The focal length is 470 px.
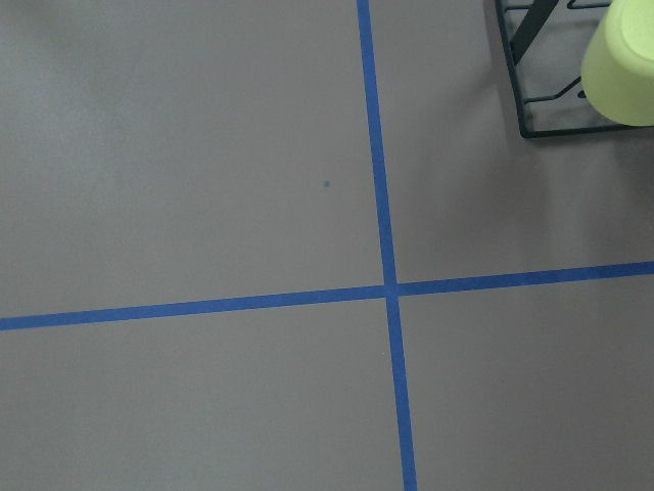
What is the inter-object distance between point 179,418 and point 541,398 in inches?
11.31

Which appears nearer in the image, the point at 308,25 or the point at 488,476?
the point at 488,476

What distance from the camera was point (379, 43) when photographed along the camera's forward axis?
396 millimetres

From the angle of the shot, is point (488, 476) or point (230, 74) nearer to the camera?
point (488, 476)

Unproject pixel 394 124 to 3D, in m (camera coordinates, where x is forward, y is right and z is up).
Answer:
(0.391, 0.056, 0.101)

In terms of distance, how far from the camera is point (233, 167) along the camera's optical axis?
1.304ft

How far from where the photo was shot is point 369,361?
14.90 inches

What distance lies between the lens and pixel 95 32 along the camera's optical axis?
41.4 cm

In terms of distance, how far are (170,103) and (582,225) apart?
35.4cm

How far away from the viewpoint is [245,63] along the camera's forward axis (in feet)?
1.32

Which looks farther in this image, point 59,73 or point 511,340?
point 59,73

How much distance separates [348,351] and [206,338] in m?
0.12

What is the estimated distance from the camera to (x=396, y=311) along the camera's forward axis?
0.38 metres

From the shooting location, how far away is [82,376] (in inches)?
15.43

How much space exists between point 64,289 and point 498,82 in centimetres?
39.9

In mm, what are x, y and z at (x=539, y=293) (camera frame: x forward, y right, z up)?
(374, 167, -36)

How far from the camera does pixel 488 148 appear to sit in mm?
384

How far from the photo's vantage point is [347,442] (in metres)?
0.38

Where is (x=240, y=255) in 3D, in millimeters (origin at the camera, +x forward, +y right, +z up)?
(391, -71, -6)

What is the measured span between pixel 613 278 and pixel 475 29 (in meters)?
0.23

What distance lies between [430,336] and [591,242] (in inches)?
5.76
